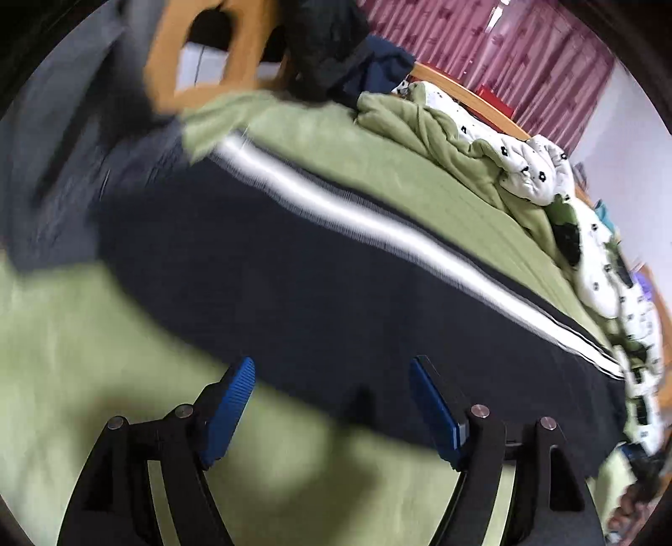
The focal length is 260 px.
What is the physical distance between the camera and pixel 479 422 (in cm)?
6.5

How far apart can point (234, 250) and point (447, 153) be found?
579 millimetres

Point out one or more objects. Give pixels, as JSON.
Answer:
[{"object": "green bed sheet", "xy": [63, 357]}]

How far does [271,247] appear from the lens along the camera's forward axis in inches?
7.52

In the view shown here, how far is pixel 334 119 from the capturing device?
0.52 metres

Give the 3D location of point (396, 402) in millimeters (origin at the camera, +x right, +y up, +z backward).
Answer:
(43, -73, -157)

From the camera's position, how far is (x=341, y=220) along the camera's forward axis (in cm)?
24.1

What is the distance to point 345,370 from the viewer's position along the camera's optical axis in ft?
0.53

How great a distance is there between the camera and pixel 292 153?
0.33 m

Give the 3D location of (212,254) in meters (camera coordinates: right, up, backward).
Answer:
(-0.085, 0.027, -0.171)

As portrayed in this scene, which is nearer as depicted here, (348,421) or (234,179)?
(348,421)

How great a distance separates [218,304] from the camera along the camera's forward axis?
6.10 inches

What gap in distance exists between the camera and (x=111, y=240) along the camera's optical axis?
14.1cm

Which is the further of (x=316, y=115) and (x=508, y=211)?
(x=508, y=211)

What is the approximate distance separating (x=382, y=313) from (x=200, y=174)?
210mm

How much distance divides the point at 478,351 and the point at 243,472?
21.6 cm

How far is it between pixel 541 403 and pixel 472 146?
57.1 cm

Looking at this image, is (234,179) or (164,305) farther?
(234,179)
